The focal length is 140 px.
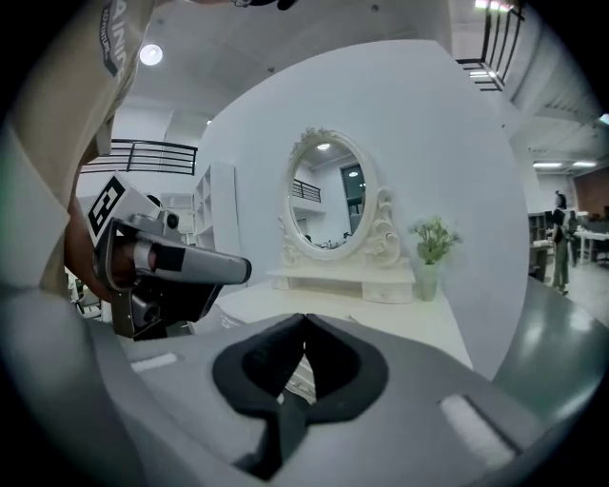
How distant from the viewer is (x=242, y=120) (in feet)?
4.115

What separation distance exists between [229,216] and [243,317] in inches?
43.22

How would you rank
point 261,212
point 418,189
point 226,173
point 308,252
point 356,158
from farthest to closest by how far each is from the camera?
point 226,173
point 261,212
point 308,252
point 356,158
point 418,189

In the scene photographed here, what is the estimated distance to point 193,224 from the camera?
5.657 ft

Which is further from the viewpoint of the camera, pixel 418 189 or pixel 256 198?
pixel 256 198

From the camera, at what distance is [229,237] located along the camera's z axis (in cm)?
128.0

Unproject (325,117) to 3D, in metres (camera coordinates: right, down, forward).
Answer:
(0.113, -0.701, 0.648)

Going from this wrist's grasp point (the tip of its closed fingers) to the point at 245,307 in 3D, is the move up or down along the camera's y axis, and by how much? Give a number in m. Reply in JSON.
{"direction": "down", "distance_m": 0.228}

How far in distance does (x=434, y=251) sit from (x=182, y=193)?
13.705ft

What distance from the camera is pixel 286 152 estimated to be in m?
0.873

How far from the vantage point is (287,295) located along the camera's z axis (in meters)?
0.672

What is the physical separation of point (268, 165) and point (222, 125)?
5.571 feet

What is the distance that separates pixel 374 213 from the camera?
0.546 meters

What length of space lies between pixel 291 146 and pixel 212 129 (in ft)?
7.977

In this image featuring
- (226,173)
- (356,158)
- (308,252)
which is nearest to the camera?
(356,158)

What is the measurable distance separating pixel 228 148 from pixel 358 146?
5.496 feet

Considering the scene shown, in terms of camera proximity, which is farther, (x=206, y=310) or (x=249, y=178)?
(x=249, y=178)

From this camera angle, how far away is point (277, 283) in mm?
768

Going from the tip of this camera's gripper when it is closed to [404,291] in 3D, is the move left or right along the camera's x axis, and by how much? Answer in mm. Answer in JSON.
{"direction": "right", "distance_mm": 335}

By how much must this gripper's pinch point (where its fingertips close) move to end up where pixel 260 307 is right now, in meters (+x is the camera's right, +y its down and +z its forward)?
(-0.185, 0.222, 0.456)

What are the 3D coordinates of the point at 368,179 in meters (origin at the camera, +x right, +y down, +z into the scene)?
(0.265, -0.268, 0.548)

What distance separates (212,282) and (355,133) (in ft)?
2.560

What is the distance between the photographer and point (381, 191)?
515mm

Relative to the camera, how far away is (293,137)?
819mm

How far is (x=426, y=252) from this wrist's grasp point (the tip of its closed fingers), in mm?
476

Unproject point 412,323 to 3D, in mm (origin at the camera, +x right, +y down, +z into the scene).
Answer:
(293, 223, 309)
